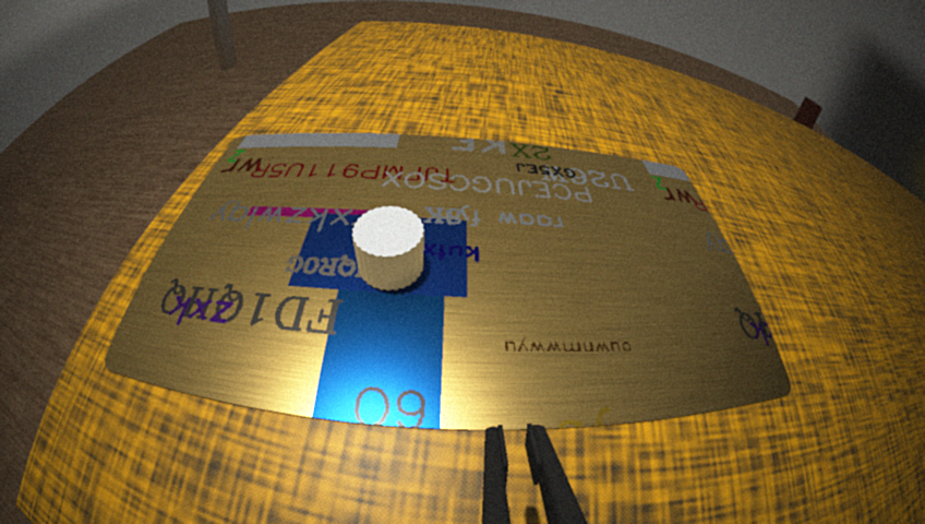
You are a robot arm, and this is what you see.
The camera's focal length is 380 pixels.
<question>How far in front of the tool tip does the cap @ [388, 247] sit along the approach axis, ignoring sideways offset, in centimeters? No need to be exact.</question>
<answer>Roughly 10 centimeters.</answer>
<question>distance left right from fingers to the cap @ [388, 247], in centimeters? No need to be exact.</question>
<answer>About 5 centimeters left.</answer>
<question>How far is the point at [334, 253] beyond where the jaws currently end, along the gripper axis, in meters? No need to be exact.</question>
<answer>The point at [334, 253]: 0.13 meters.</answer>
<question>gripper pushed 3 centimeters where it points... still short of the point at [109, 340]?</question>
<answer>yep</answer>
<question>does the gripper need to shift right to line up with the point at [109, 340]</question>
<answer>nope</answer>
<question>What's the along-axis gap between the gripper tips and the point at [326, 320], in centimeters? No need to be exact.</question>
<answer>That'd be 10 centimeters.</answer>
